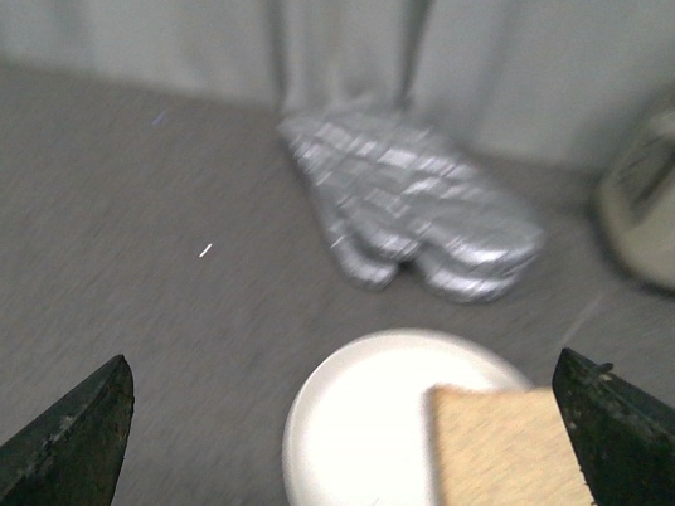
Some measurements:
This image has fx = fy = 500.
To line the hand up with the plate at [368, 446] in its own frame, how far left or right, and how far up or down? right by 4.3 centimeters and down by 20.4 centimeters
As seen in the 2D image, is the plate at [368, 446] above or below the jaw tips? below
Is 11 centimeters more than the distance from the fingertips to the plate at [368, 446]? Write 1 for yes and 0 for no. 0
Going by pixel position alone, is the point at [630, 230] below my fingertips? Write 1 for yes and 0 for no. 0
